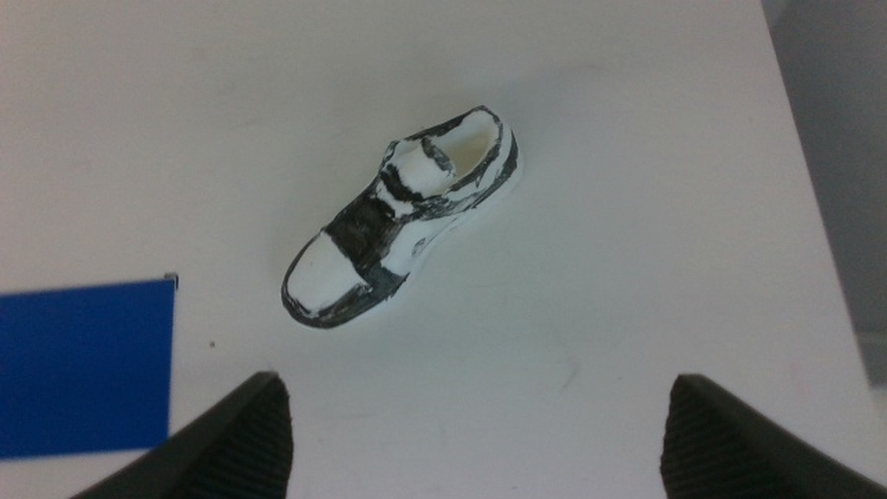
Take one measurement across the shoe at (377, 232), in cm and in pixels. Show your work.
Real size ≈ 15.6 cm
Edges: (291, 316), (497, 117)
Apparent size = √((497 - 291)² + (316 - 117)²) = 286 px
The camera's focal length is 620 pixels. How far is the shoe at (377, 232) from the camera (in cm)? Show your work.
Distance = focal length × real size / apparent size = 620 × 15.6 / 286 = 33.8 cm
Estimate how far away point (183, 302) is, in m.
0.389
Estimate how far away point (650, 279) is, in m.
0.356
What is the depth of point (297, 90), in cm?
42.8
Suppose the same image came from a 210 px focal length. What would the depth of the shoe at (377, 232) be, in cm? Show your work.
Distance = focal length × real size / apparent size = 210 × 15.6 / 286 = 11.5 cm
